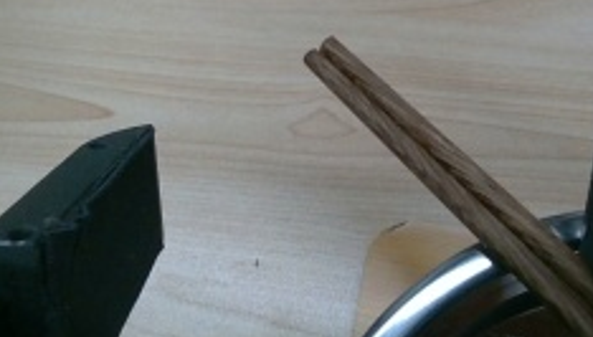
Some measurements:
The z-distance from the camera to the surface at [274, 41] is 19.7 cm.
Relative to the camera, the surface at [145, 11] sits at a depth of 21.1 cm.
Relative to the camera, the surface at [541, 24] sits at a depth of 18.5 cm.
